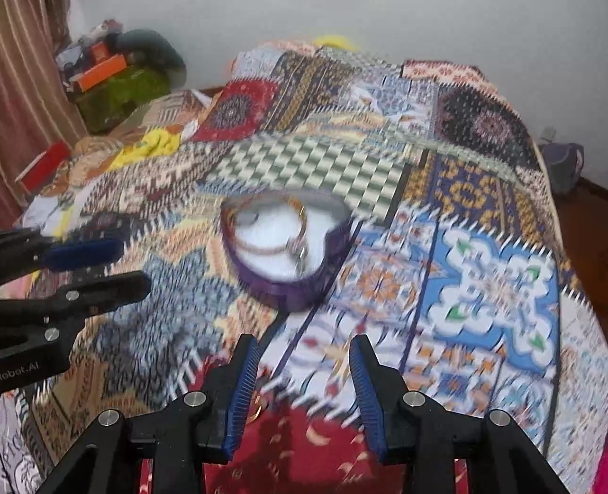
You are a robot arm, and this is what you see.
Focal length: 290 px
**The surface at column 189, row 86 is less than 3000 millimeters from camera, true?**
Yes

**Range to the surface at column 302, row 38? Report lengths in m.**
Roughly 1.217 meters

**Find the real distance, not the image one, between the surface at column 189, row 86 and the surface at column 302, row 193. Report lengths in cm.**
Roughly 180.4 centimeters

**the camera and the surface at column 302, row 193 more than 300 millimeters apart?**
No

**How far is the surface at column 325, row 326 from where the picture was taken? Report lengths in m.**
Roughly 0.182 meters

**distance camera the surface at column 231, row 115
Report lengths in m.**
Roughly 0.606 meters

